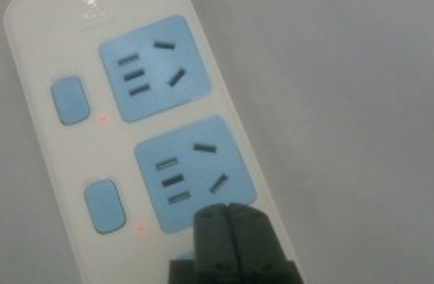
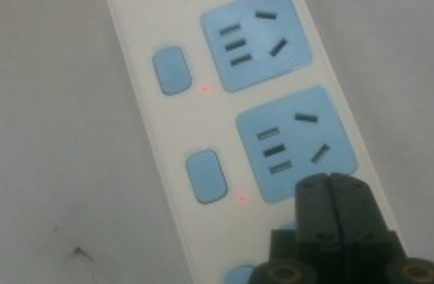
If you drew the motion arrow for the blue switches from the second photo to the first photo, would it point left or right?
left
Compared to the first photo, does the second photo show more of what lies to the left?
yes
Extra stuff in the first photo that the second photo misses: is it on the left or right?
right
